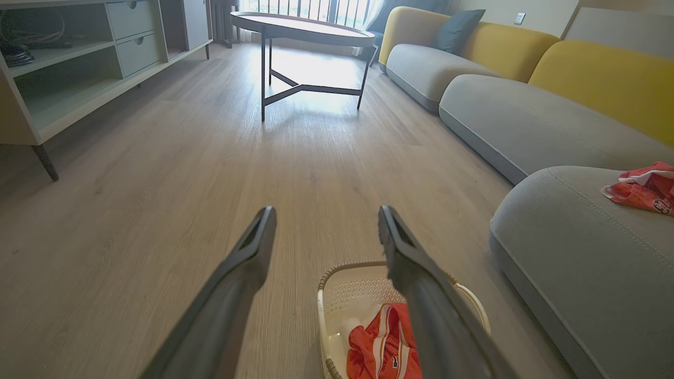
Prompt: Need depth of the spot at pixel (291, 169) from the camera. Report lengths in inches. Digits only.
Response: 42.3

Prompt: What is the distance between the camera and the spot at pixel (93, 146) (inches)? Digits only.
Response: 40.5

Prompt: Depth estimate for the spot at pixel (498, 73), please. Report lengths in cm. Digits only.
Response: 187.7

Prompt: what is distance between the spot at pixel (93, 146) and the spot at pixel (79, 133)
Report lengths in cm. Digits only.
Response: 15.4

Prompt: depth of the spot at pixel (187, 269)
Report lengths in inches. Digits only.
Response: 25.5

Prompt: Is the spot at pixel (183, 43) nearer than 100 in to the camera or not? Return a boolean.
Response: true

